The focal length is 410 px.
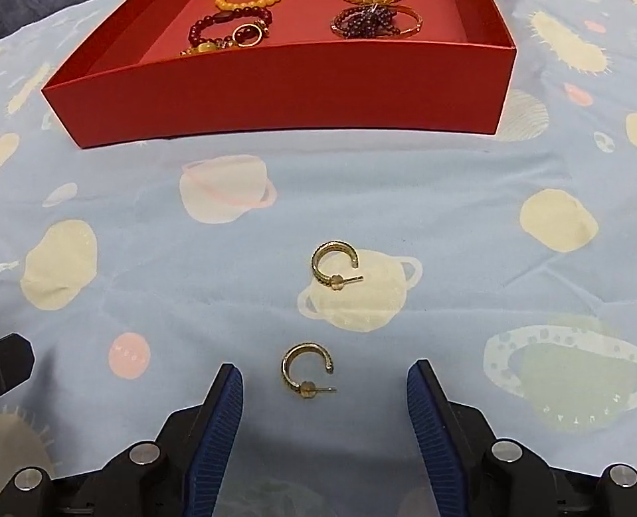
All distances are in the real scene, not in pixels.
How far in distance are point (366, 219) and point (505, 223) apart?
0.056 m

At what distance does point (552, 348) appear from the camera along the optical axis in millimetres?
124

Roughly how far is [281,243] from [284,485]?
0.089 m

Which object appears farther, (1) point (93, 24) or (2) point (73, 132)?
(1) point (93, 24)

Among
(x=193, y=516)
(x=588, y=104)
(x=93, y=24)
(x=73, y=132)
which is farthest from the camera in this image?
(x=93, y=24)

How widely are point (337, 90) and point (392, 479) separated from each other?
0.500ft

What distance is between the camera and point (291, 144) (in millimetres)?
187

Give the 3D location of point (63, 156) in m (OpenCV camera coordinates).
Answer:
(-0.161, -0.066, 0.219)

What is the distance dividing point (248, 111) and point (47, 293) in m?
0.130

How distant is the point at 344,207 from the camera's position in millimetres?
165

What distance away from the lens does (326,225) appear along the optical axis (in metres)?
0.162

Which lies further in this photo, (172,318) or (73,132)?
(73,132)

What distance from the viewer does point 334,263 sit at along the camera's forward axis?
0.153 meters

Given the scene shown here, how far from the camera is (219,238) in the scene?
16.6 cm

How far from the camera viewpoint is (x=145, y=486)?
0.218ft

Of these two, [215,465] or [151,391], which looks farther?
[151,391]

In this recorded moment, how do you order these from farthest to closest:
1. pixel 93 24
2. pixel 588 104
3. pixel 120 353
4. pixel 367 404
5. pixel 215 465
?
pixel 93 24, pixel 588 104, pixel 120 353, pixel 367 404, pixel 215 465

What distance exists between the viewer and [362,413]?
12.3cm

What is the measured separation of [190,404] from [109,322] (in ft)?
0.173

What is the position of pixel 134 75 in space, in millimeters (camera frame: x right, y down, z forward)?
(-88, -88, 169)

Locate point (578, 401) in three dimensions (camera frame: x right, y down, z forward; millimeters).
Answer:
(87, 47, 112)

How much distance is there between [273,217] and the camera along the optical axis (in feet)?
0.549

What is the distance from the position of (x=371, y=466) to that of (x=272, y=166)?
13.0 cm
